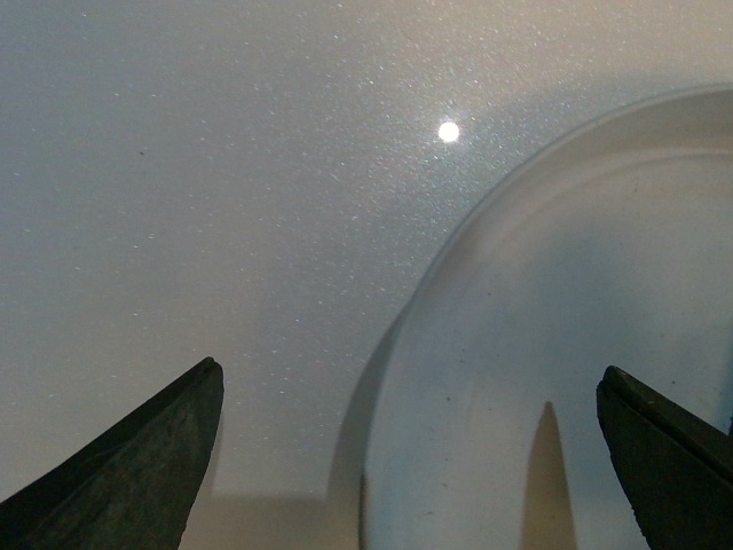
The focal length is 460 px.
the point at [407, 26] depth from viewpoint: 5 inches
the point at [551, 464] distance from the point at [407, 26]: 5 inches
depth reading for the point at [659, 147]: 5 inches
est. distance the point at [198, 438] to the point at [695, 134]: 6 inches
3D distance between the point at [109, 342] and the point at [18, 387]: 1 inch
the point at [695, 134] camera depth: 5 inches
